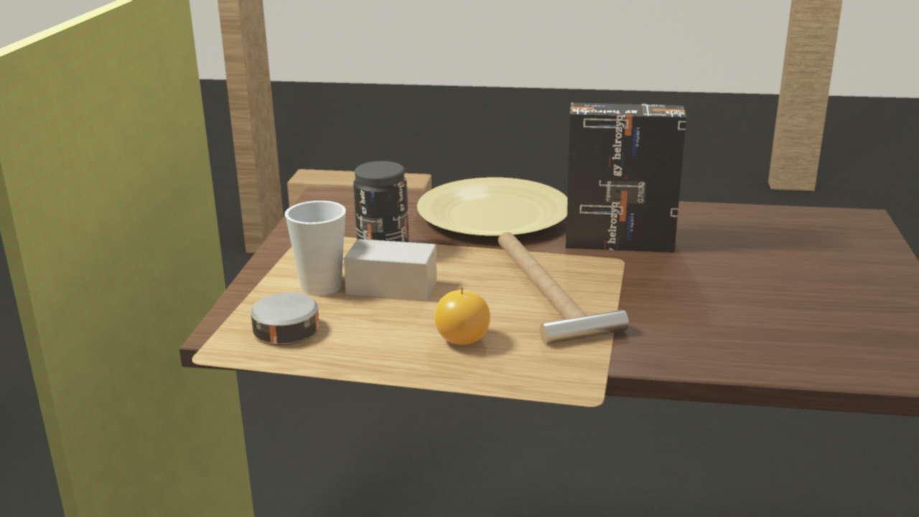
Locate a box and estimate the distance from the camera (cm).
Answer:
(624, 177), 143.5 cm

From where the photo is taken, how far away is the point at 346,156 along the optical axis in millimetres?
4716

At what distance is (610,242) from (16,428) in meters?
1.947

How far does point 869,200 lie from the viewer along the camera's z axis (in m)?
4.131

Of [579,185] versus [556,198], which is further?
[556,198]

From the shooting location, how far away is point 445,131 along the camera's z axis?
5.051 metres

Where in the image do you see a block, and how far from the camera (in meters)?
(390, 270), 1.331 meters

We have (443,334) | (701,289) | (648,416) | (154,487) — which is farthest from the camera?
(648,416)

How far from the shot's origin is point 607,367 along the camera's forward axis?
1.182 meters

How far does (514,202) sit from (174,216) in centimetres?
56.3

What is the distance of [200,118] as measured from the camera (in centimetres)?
172.0

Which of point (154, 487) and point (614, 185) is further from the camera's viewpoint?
point (154, 487)

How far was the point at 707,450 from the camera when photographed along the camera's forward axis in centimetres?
257.4

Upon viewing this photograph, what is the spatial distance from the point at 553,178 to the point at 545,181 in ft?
0.177

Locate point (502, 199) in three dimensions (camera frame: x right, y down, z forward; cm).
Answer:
(7.3, -9.9, 166.7)

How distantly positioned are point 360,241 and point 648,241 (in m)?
0.429

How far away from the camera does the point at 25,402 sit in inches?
111.02

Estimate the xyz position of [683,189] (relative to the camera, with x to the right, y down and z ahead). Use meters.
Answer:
(0.968, -0.296, 4.269)

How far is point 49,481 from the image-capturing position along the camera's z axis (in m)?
2.491
